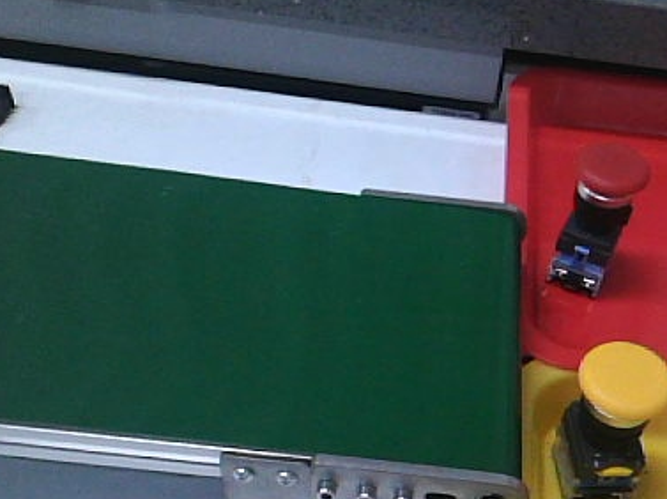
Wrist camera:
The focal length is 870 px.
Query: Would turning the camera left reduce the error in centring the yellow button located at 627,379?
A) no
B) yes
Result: A
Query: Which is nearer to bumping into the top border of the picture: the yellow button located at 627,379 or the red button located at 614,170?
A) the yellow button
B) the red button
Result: B
